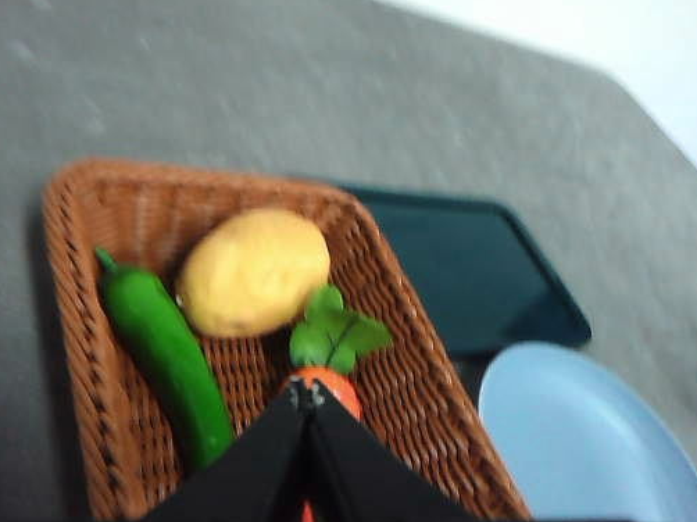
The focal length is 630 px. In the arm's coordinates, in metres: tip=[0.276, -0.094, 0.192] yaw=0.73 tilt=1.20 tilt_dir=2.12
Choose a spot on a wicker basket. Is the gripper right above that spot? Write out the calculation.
Wicker basket: pixel (149, 213)
Where the gripper would land: below the picture
Error right in the picture ≈ -0.034 m
Error up in the picture ≈ 0.191 m
Picture right, in the arm's axes = (cos(yaw), sin(yaw)) = (cos(0.73), sin(0.73)) = (0.745, 0.667)
Picture up, in the arm's axes = (-sin(yaw), cos(yaw)) = (-0.667, 0.745)
Move = error right · picture right + error up · picture up = -0.034 · (0.745, 0.667) + 0.191 · (-0.667, 0.745) = (-0.153, 0.120) m
Target = tip + move = (0.276, -0.094) + (-0.153, 0.120) = (0.123, 0.026) m
Length of the move = √((-0.153)² + 0.120²) = 0.194 m
Lined up (within 0.02 m)? 0.194 ≥ 0.02, so no
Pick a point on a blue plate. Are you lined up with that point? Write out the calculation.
Blue plate: pixel (588, 451)
Where the gripper would land: below the picture
Error right in the picture ≈ 0.308 m
Error up in the picture ≈ 0.161 m
Picture right, in the arm's axes = (cos(yaw), sin(yaw)) = (cos(0.73), sin(0.73)) = (0.745, 0.667)
Picture up, in the arm's axes = (-sin(yaw), cos(yaw)) = (-0.667, 0.745)
Move = error right · picture right + error up · picture up = 0.308 · (0.745, 0.667) + 0.161 · (-0.667, 0.745) = (0.122, 0.325) m
Target = tip + move = (0.276, -0.094) + (0.122, 0.325) = (0.398, 0.231) m
Length of the move = √(0.122² + 0.325²) = 0.347 m
Lined up (within 0.02 m)? 0.347 ≥ 0.02, so no
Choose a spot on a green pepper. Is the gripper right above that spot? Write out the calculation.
Green pepper: pixel (152, 328)
Where the gripper would land: below the picture
Error right in the picture ≈ -0.018 m
Error up in the picture ≈ 0.118 m
Picture right, in the arm's axes = (cos(yaw), sin(yaw)) = (cos(0.73), sin(0.73)) = (0.745, 0.667)
Picture up, in the arm's axes = (-sin(yaw), cos(yaw)) = (-0.667, 0.745)
Move = error right · picture right + error up · picture up = -0.018 · (0.745, 0.667) + 0.118 · (-0.667, 0.745) = (-0.092, 0.076) m
Target = tip + move = (0.276, -0.094) + (-0.092, 0.076) = (0.184, -0.018) m
Length of the move = √((-0.092)² + 0.076²) = 0.119 m
Lined up (within 0.02 m)? 0.119 ≥ 0.02, so no
